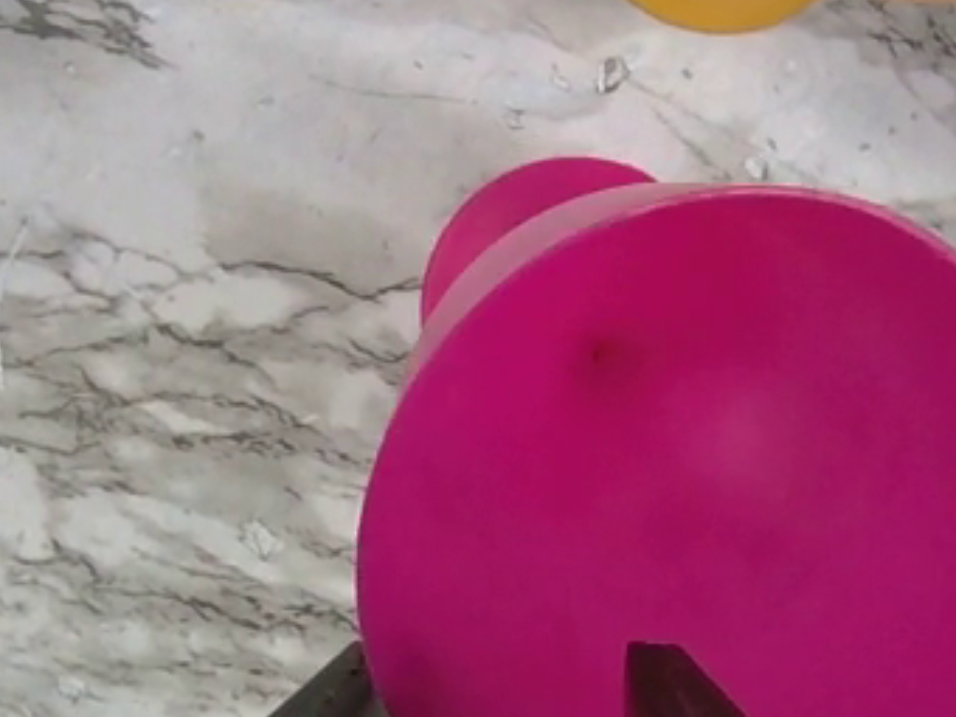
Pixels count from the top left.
> Suppose two grippers wait at opposite side edges of the image. Which one, right or left, has the longer reach to the pink plastic cup?
left
> If the left and right halves of the photo were swapped, would the pink plastic cup end up in the right half?
no
